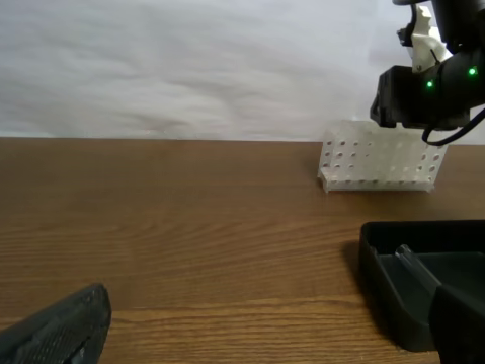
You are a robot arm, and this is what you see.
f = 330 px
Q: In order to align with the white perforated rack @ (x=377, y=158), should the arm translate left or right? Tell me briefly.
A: Right, I think.
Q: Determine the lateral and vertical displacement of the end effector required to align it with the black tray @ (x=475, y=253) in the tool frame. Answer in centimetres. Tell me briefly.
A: The gripper should go 24.1 cm right and 17.3 cm down.
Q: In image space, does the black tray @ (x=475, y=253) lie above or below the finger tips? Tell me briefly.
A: The black tray @ (x=475, y=253) appears above the finger tips in the photo.
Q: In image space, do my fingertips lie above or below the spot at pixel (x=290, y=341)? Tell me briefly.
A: In the camera image, the fingertips are above the spot at pixel (x=290, y=341).
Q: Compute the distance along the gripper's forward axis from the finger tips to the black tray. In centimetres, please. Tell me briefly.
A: That'd be 24.7 cm.
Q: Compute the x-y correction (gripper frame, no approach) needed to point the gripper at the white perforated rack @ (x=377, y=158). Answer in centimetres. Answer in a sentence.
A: It's 14.9 cm right and 10.6 cm down in the gripper's frame.
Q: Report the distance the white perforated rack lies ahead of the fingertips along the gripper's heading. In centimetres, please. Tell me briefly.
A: About 38.0 cm along the axis.
